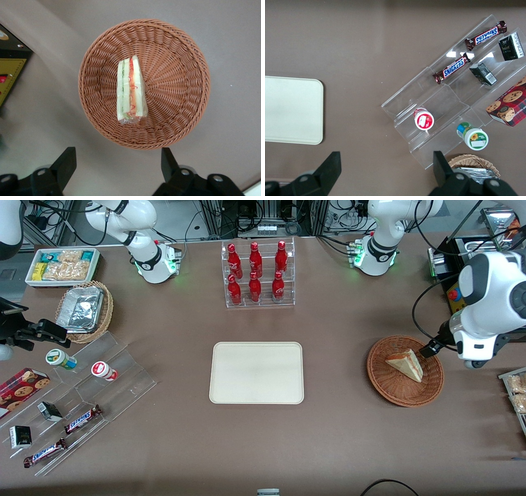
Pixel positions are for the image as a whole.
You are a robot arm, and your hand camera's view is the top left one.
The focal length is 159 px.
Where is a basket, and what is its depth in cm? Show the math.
Position in the image: (180, 82)
Opposite edges: (78, 84), (209, 84)
Span in the image = 209 - 78 = 131 px
Physical span: about 29.2 cm
Depth = focal length * physical span / span in the image = 159 * 29.2 / 131 = 35.4 cm
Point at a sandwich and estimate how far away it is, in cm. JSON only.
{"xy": [132, 90], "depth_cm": 31.8}
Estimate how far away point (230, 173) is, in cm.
42.5
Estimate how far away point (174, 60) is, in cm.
36.9
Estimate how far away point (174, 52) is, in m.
0.368
